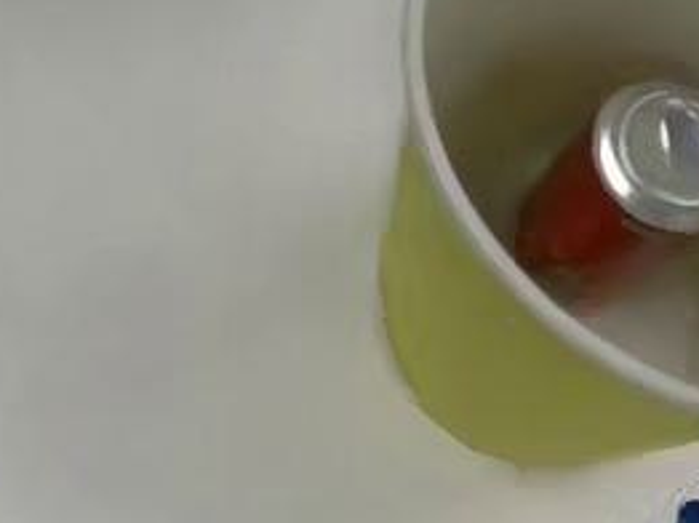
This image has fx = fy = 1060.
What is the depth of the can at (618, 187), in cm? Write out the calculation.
Actual span: about 6.3 cm
Endpoints: (574, 143), (677, 246)
Apparent span = sqrt((677 - 574)^2 + (246 - 143)^2) = 146 px
Distance from the camera = focal length * actual span / apparent span = 1060 * 6.3 / 146 = 45.7 cm
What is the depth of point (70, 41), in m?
0.551
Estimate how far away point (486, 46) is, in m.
0.416
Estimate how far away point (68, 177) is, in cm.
52.2
